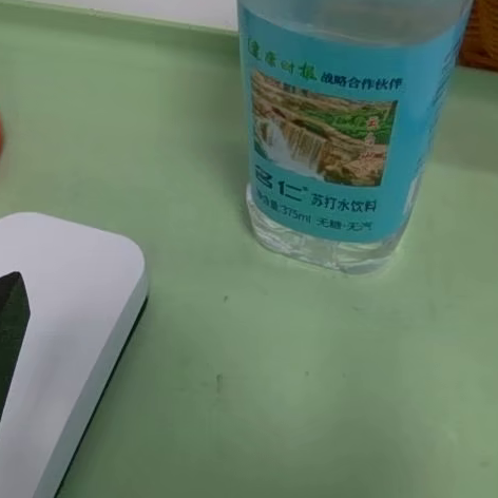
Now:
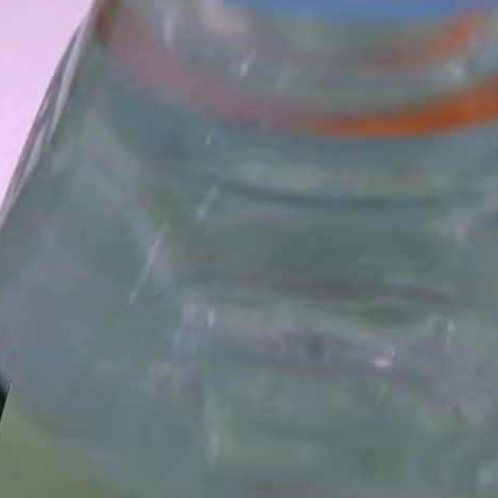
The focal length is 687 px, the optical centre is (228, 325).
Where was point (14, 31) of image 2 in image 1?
out of view
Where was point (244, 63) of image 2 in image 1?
out of view
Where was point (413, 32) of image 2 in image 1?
out of view
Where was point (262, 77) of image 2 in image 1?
out of view
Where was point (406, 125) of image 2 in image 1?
out of view
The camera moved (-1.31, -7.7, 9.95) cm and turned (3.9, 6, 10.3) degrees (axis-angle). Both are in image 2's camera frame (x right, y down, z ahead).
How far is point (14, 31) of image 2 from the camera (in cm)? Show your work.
Match in image 1: out of view, so can't triangulate
Depth ≈ 27.7 cm
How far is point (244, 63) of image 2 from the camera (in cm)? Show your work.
Match in image 1: out of view, so can't triangulate
Depth ≈ 22.1 cm
